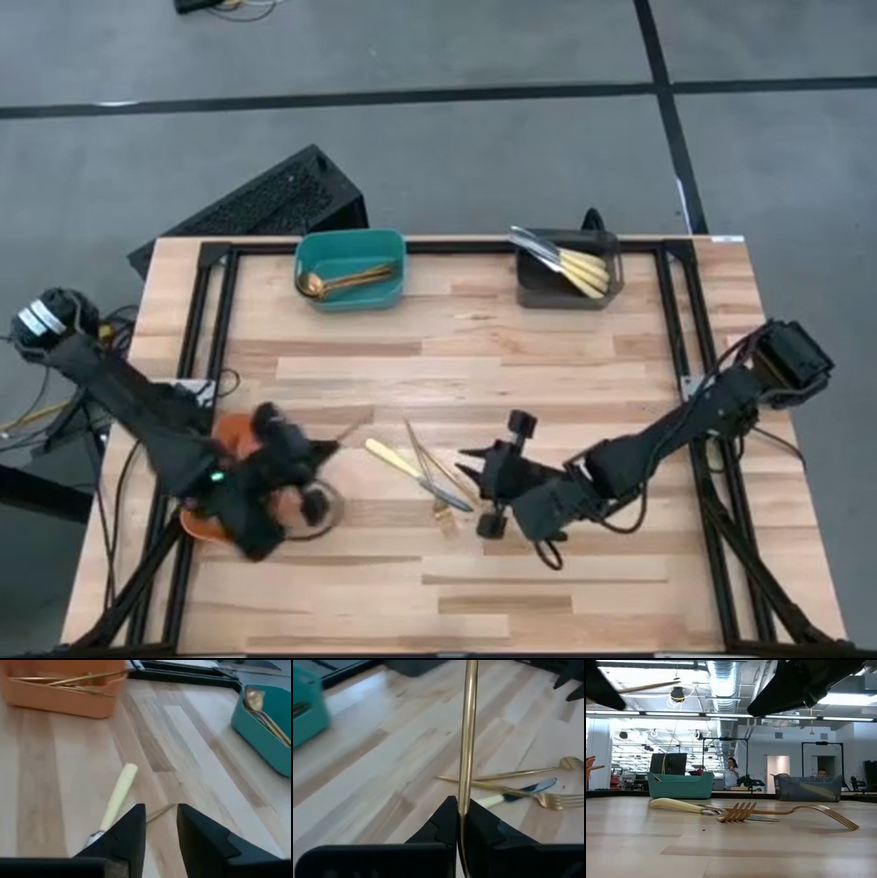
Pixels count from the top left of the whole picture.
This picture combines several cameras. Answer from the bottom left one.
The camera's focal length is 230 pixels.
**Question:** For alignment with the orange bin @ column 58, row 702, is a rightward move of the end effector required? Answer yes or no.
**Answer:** no

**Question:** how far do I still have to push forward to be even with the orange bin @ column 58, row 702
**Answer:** 27.5 centimeters

